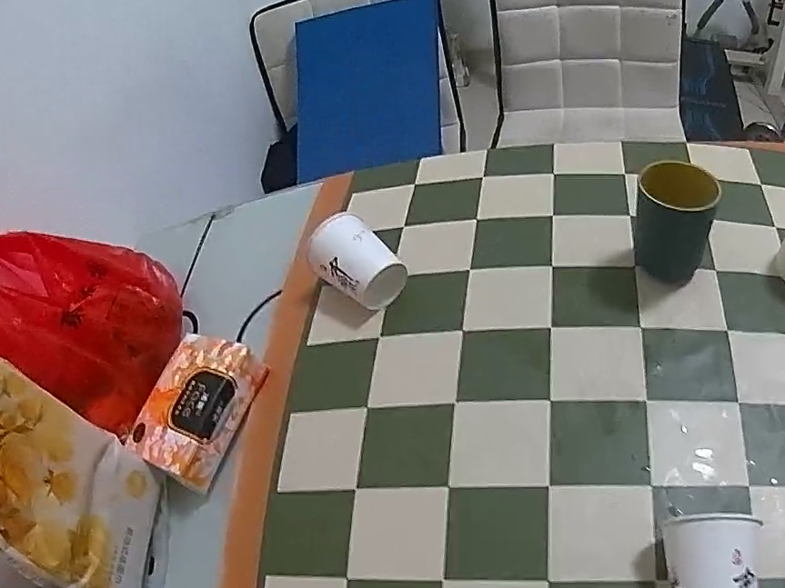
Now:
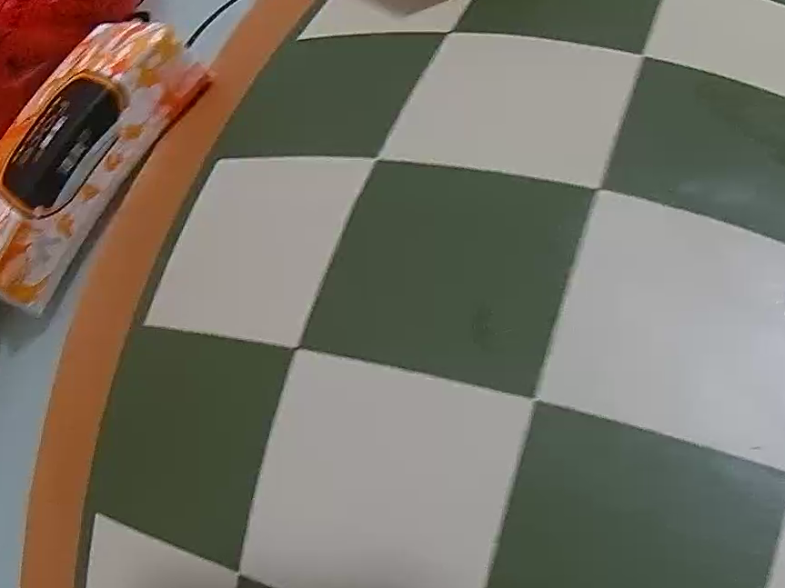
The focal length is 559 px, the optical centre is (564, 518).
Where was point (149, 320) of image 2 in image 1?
[278, 489]
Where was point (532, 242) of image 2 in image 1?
[435, 430]
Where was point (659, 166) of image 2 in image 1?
[477, 383]
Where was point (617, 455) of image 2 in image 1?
[481, 498]
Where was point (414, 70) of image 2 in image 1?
[370, 361]
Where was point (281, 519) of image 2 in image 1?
[362, 553]
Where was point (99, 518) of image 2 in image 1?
[268, 578]
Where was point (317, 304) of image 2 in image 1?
[360, 470]
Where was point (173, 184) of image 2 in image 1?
[268, 426]
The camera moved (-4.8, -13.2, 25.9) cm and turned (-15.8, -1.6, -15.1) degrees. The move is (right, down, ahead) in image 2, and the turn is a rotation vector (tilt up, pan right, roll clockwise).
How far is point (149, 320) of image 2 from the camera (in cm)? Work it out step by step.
Match in image 1: (278, 489)
Lens distortion: too large to triangulate
Depth ~ 16.4 cm
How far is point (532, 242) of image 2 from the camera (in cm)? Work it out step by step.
Match in image 1: (435, 430)
Lens distortion: too large to triangulate
Depth ~ 16.3 cm
